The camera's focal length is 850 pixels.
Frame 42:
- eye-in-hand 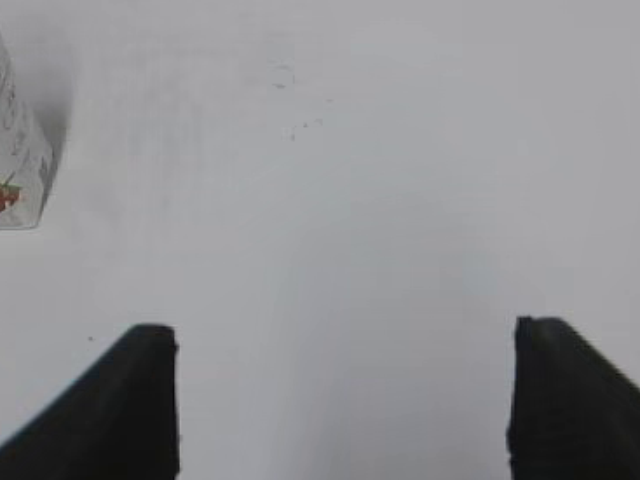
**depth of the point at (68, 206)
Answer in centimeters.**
About 44.1 centimetres from the camera.

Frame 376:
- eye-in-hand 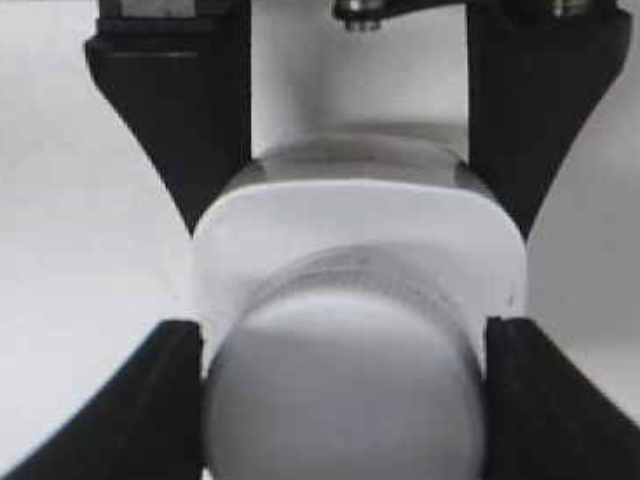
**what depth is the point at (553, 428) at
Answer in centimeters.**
The camera is 8.9 centimetres from the point at (553, 428).

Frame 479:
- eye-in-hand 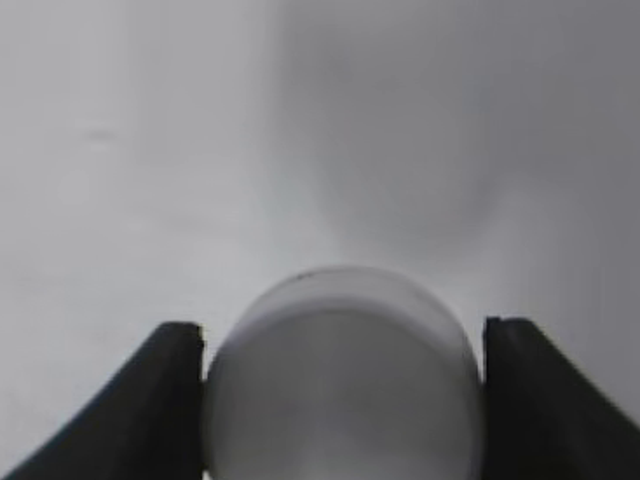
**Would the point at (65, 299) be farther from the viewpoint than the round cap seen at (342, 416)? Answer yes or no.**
yes

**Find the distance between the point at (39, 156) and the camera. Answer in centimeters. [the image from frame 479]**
About 17.4 centimetres.

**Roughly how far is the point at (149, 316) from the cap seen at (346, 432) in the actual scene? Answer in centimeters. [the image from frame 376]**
Close to 14.2 centimetres.

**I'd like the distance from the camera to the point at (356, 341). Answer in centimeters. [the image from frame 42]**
The camera is 39.4 centimetres from the point at (356, 341).

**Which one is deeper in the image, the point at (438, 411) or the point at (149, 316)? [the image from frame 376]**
The point at (149, 316).

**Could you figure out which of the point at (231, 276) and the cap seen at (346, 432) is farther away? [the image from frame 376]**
The point at (231, 276) is further away.

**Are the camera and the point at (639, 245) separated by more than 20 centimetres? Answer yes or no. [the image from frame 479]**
no

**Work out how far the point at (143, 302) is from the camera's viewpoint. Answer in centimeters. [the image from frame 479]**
17.7 centimetres or so.

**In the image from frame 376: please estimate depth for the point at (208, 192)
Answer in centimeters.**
Its depth is about 16.3 centimetres.

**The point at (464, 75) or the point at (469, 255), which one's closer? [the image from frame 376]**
Should be the point at (469, 255).

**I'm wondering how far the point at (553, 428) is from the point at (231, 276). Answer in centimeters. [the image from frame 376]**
It's about 6.7 centimetres.

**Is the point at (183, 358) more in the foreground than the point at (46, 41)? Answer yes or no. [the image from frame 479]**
yes

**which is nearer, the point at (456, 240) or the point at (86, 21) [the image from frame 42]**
That would be the point at (456, 240).

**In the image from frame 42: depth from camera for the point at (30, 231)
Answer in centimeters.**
Roughly 43.3 centimetres.

